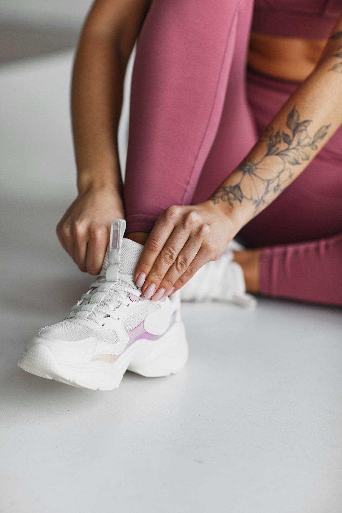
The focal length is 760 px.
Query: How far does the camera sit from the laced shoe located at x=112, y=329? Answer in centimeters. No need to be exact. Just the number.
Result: 98
